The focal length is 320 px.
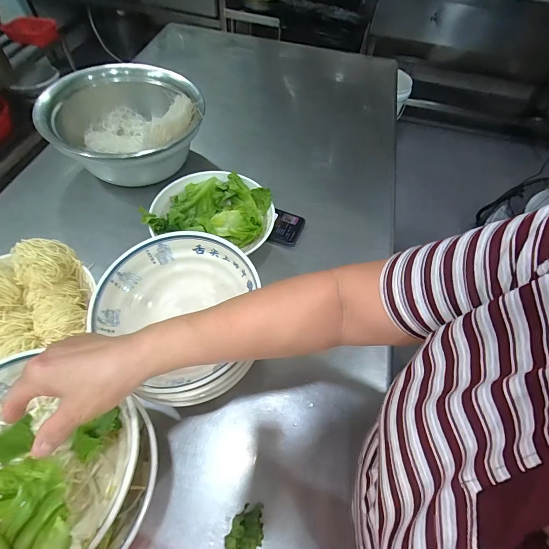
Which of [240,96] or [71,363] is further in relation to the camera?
[240,96]

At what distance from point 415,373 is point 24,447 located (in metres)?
0.357

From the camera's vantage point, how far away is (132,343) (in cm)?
26.4

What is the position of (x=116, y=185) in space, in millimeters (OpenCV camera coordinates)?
(-350, -198, 702)

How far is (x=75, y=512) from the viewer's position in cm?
32.2

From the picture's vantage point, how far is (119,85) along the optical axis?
2.354 feet

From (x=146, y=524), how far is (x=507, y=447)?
433 millimetres

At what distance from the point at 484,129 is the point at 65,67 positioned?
265.0cm

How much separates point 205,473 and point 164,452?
6.5 centimetres

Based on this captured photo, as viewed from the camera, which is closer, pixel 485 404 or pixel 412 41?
pixel 485 404

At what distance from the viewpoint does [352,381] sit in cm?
51.7

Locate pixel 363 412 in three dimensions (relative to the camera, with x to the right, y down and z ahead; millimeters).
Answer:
(139, 216, 494)

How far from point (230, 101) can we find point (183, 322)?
0.848m

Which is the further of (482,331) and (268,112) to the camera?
(268,112)

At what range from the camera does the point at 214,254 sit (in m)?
0.465

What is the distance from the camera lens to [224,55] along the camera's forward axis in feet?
4.060

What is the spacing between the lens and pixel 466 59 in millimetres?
1879

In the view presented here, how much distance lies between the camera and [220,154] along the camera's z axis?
0.825 meters

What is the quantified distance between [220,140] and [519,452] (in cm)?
83.3

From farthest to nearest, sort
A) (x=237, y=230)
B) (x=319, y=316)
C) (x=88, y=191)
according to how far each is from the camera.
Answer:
(x=88, y=191)
(x=237, y=230)
(x=319, y=316)

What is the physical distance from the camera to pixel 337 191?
0.791 m

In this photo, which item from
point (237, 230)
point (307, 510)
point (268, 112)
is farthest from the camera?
point (268, 112)

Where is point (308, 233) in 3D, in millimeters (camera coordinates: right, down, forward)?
(71, -87, 668)
